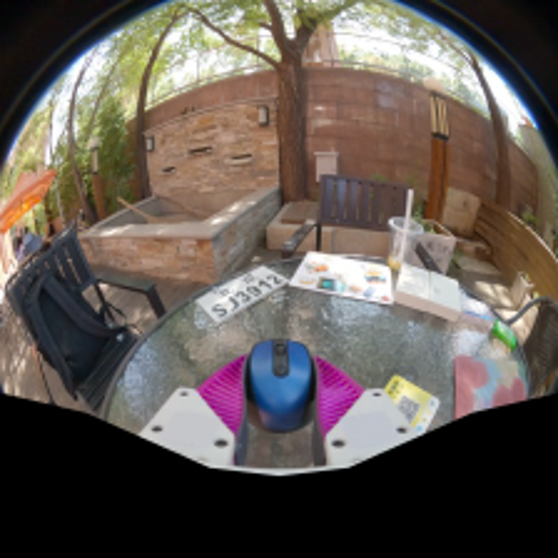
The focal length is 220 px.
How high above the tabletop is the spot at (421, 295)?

2.9 centimeters

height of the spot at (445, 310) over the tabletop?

1.9 centimeters

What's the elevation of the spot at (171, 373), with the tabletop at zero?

0.0 centimeters

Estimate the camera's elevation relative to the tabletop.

25.8 centimeters

